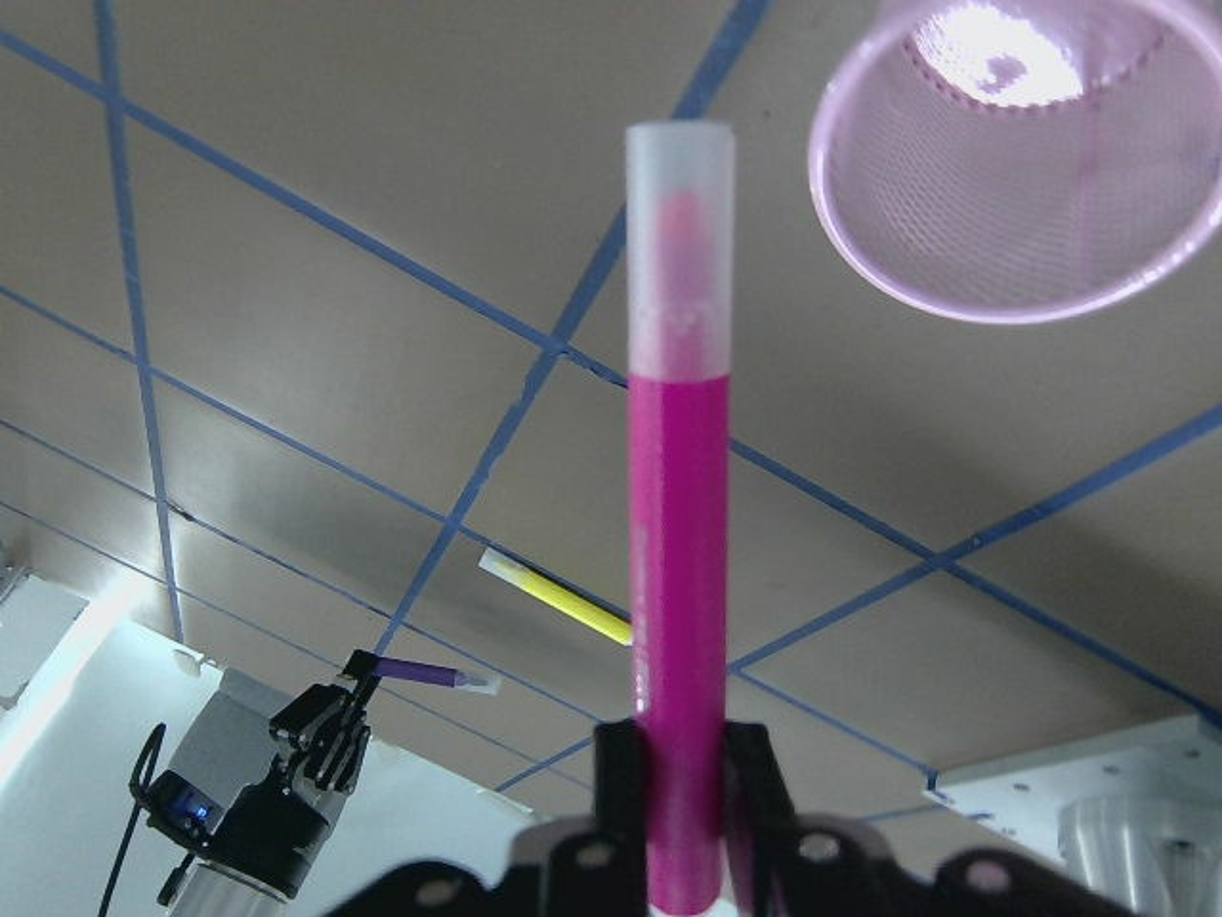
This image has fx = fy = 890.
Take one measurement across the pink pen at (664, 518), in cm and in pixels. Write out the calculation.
Physical span ~ 1.4 cm
Endpoints: (631, 518), (726, 518)
Span in pixels = 726 - 631 = 95 px
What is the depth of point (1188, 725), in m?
0.51
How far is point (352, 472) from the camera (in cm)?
63.4
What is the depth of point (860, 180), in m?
0.22
